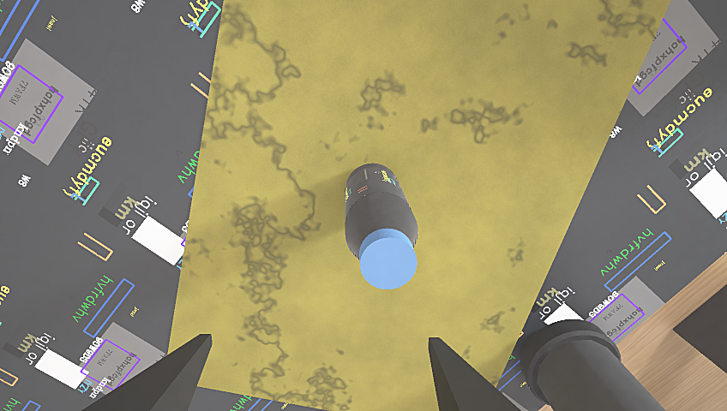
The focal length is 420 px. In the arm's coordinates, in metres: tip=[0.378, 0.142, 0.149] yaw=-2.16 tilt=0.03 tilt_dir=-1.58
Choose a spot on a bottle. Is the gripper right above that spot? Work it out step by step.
Bottle: pixel (380, 226)
Where the gripper would land: (334, 186)
Error right in the image ≈ 0.028 m
Error up in the image ≈ 0.012 m (as if seen from straight overhead; perspective puts the point's pixel below the landing spot)
Image right, in the arm's axes = (cos(yaw), sin(yaw)) = (cos(-2.16), sin(-2.16)) = (-0.556, -0.831)
Image up, in the arm's axes = (-sin(yaw), cos(yaw)) = (0.831, -0.556)
Move = error right * image right + error up * image up = 0.028 * (-0.556, -0.831) + 0.012 * (0.831, -0.556) = (-0.006, -0.030) m
Goal = tip + move = (0.378, 0.142) + (-0.006, -0.030) = (0.372, 0.112) m
Length of the move = sqrt((-0.006)^2 + (-0.030)^2) = 0.031 m
Lined up (within 0.02 m)? 0.031 >= 0.02, so no
